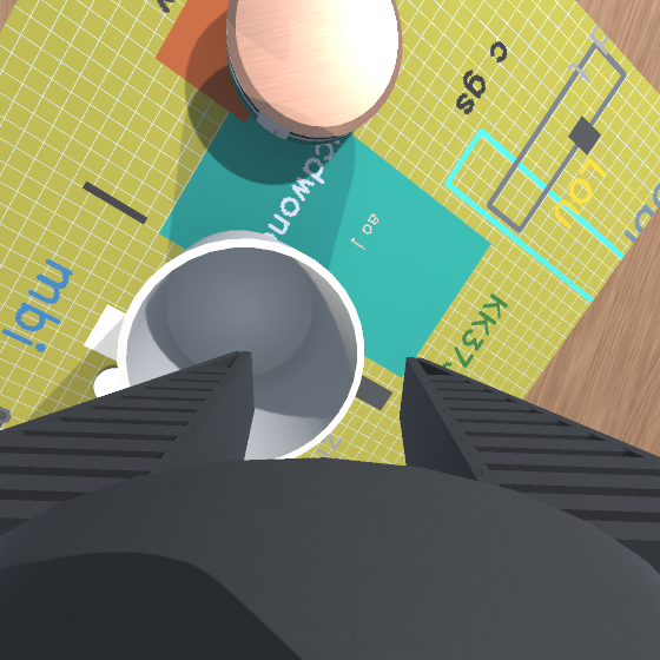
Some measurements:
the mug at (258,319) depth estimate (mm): 262
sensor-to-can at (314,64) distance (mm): 207
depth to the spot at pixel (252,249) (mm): 251
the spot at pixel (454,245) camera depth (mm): 282
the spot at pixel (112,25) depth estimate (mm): 215
